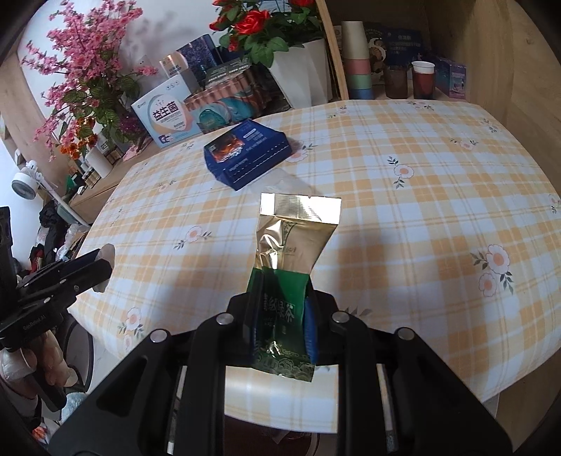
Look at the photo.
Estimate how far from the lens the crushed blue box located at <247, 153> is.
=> 12.6 in
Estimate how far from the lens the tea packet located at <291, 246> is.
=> 4.7 in
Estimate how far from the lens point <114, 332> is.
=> 9.3 in
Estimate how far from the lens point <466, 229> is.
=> 7.2 in
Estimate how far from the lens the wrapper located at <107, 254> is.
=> 5.9 in
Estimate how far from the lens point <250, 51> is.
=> 14.0 in
